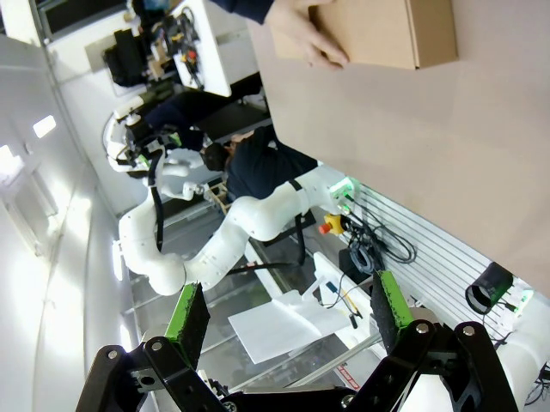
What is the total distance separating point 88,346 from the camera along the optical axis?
96.54 inches

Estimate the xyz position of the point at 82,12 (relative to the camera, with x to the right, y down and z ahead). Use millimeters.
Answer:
(-3492, -3630, 4050)

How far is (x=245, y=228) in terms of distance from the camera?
950mm

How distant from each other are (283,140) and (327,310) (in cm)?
67.2

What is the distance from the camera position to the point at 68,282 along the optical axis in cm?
260.7

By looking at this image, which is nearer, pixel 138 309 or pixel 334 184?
pixel 334 184

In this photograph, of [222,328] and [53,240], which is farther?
[222,328]

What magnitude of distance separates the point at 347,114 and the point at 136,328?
428.3cm

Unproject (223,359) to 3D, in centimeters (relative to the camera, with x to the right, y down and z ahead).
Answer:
(-60.6, 169.2, 332.9)

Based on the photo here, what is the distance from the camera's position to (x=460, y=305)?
77.4cm

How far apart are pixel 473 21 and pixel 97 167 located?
6.51 m

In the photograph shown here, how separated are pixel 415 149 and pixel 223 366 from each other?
135.03 inches

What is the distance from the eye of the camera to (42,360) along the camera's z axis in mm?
1588

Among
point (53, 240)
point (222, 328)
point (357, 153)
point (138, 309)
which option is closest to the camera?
point (357, 153)

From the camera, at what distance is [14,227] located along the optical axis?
1.96 meters

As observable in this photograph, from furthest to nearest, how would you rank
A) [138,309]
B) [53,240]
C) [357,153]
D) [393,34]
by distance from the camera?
[138,309]
[53,240]
[357,153]
[393,34]

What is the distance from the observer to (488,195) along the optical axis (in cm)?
41.3

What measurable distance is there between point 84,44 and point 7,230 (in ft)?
14.17

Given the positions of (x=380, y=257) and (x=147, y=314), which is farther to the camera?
(x=147, y=314)

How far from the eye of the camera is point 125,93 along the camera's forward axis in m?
5.15

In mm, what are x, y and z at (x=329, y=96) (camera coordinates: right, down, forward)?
(123, -269, 682)

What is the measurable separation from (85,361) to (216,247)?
2297 millimetres

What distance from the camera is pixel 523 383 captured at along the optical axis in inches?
13.01
